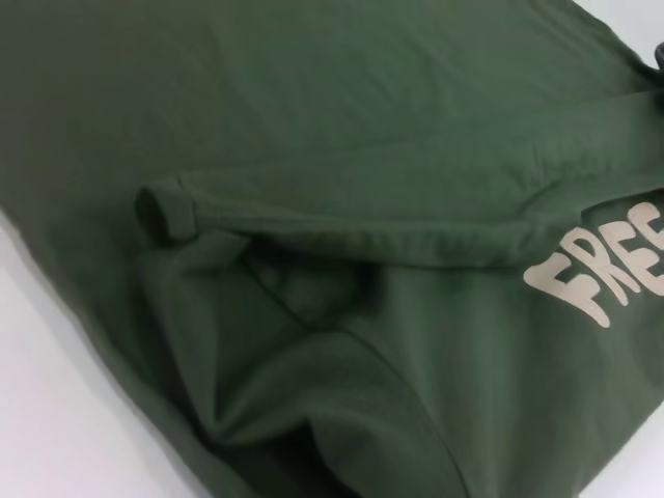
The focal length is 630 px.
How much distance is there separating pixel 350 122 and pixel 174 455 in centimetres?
20.1

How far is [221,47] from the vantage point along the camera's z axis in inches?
13.22

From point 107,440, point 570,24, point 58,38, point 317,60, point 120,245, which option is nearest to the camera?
point 107,440

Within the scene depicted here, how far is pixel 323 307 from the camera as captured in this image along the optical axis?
255 mm

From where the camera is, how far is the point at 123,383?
0.687 ft

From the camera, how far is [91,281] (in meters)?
0.228

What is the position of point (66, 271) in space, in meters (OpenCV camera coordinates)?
(-0.092, 0.007, 0.226)

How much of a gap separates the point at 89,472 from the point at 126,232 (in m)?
0.092

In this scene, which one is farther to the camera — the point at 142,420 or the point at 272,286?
the point at 272,286

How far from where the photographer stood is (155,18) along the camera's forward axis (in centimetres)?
32.9

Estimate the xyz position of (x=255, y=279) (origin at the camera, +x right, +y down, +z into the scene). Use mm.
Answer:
(-28, 11, 254)

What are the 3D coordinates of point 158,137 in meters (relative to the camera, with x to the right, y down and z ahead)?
(-0.074, -0.051, 0.281)

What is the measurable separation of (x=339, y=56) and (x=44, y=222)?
206mm

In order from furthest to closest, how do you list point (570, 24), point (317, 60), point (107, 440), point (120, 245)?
point (570, 24)
point (317, 60)
point (120, 245)
point (107, 440)

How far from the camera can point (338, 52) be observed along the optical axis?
374 millimetres

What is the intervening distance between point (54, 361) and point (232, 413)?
0.197 ft

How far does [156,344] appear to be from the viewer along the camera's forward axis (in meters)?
0.222

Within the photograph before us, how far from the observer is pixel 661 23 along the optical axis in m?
0.620

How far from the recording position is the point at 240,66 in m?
0.333

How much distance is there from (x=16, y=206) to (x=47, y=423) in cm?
8.4

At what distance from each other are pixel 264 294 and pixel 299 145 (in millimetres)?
94

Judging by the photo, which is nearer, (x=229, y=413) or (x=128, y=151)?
(x=229, y=413)
